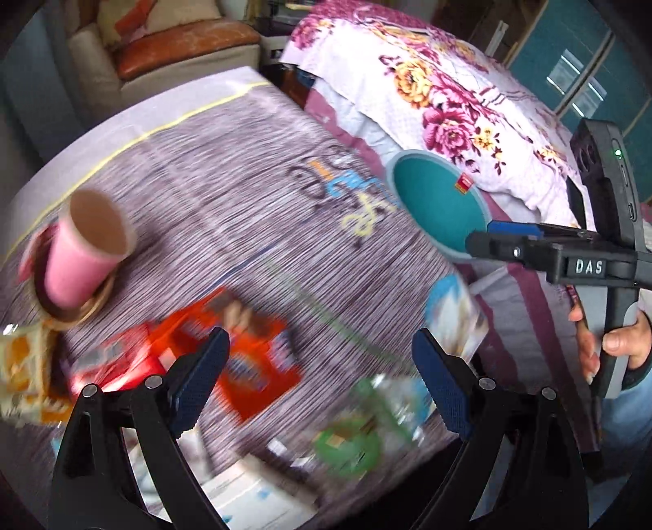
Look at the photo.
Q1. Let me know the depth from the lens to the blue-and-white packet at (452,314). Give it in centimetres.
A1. The blue-and-white packet at (452,314) sits about 23.5 centimetres away.

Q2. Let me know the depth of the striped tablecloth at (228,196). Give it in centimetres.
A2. The striped tablecloth at (228,196) sits about 23.8 centimetres away.

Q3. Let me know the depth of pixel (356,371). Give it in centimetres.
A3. Pixel (356,371) sits about 19.5 centimetres away.

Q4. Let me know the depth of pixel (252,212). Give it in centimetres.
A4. Pixel (252,212) sits about 23.7 centimetres away.

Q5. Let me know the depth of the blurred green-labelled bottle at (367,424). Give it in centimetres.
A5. The blurred green-labelled bottle at (367,424) sits about 15.0 centimetres away.

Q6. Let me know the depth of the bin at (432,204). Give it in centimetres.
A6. The bin at (432,204) sits about 52.1 centimetres away.

